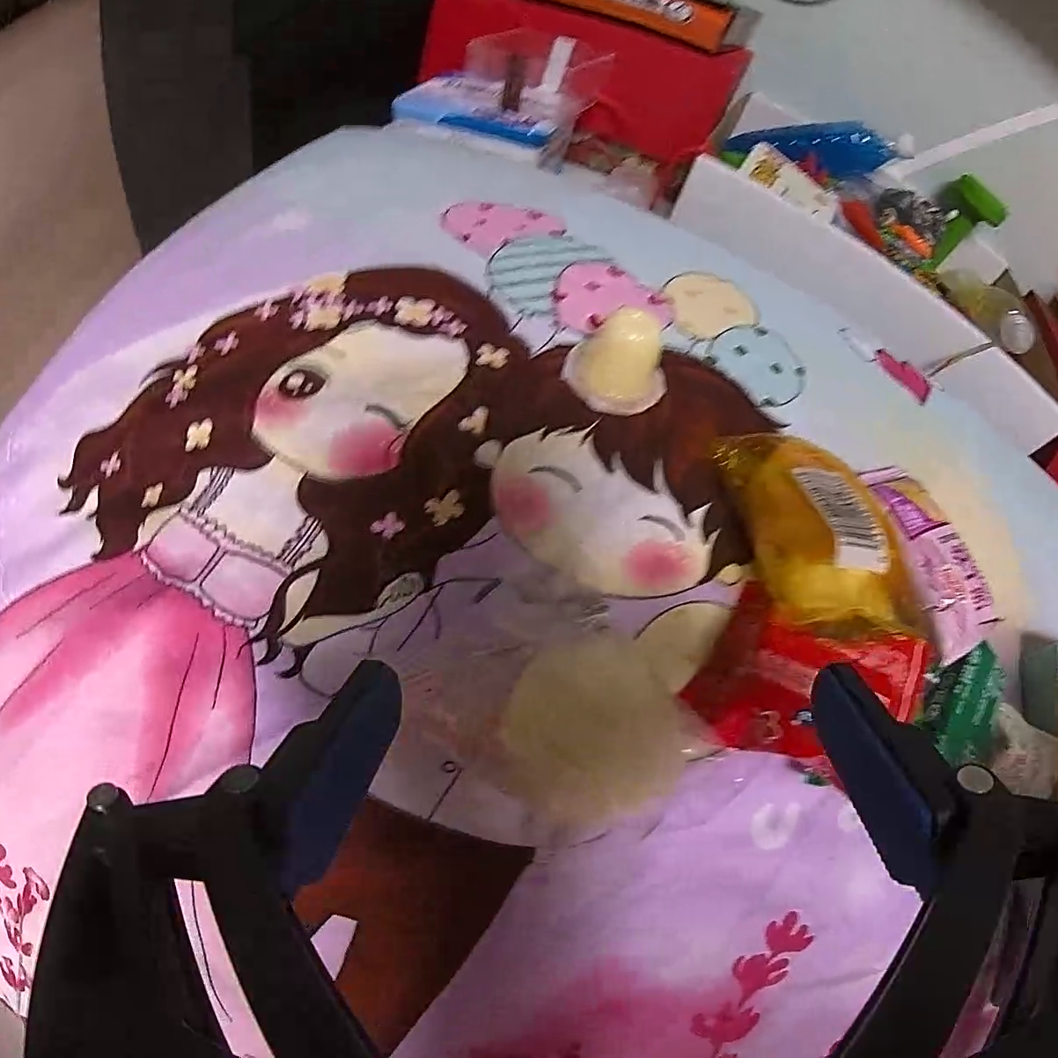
Input: Seen in the photo, is the pink packet at (947,565) positioned left or right of the small pale snack?
Output: right
Input: Is the small pale snack small enough across to fit between gripper fingers set to 8 cm?
Output: yes
Input: Relative to the red packet at (790,679), how far left/right, up/down and forward/back is the yellow bag at (816,520), using the camera's directions?
Output: right: 1.2 cm / up: 5.3 cm / forward: 1.2 cm
